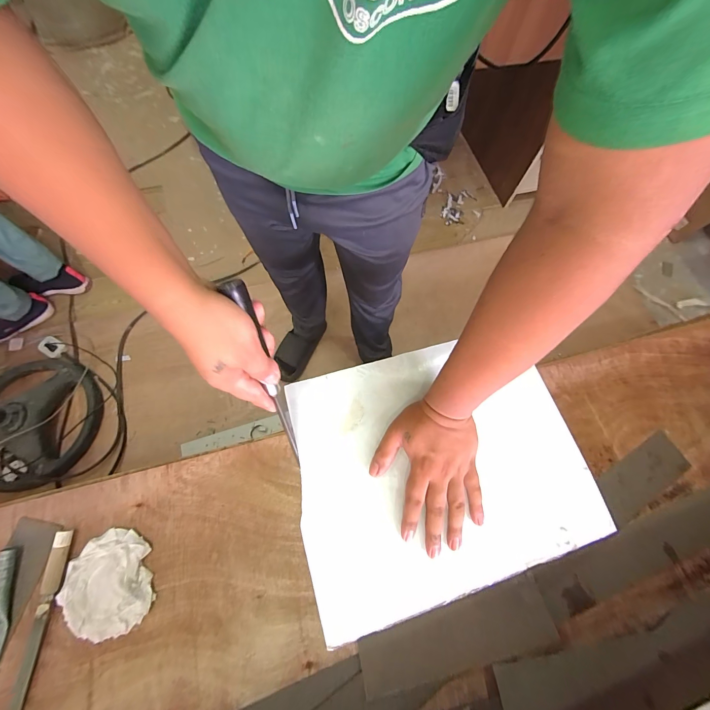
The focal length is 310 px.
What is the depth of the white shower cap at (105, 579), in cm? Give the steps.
Endpoints: (107, 530), (106, 640)
Real size ≈ 21.0 cm
Size in the image = √((107 − 106)² + (640 − 530)²) = 110 px
Depth = focal length × real size / size in the image = 310 × 21.0 / 110 = 59.2 cm
